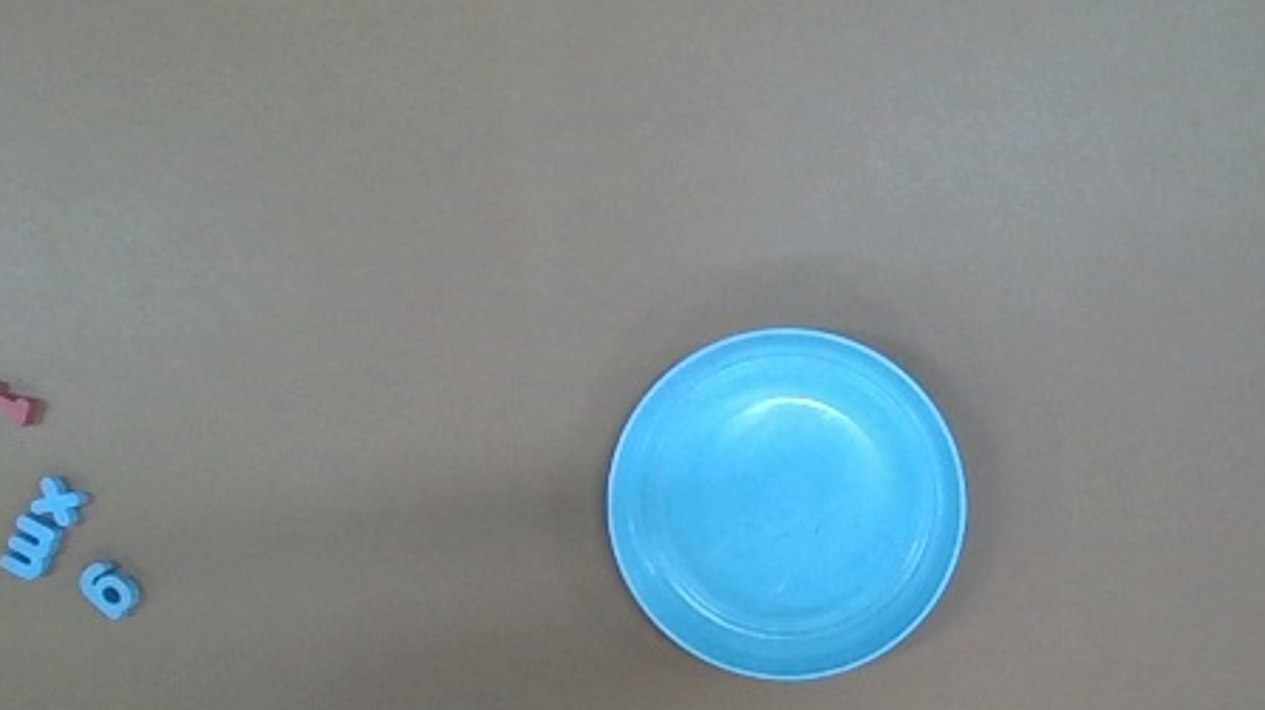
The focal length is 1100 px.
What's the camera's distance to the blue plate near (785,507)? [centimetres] 62.4 centimetres
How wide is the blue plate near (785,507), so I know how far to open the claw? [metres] 0.198 metres
